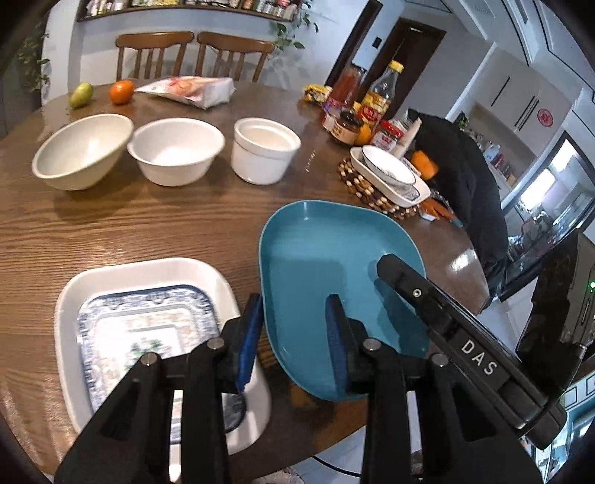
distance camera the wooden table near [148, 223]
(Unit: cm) 19.0cm
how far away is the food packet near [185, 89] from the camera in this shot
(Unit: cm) 32.5cm
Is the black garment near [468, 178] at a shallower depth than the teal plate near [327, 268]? no
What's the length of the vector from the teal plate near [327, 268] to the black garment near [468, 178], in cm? 56.6cm
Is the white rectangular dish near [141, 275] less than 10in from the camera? yes
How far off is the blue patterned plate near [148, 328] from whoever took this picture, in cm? 13.6cm
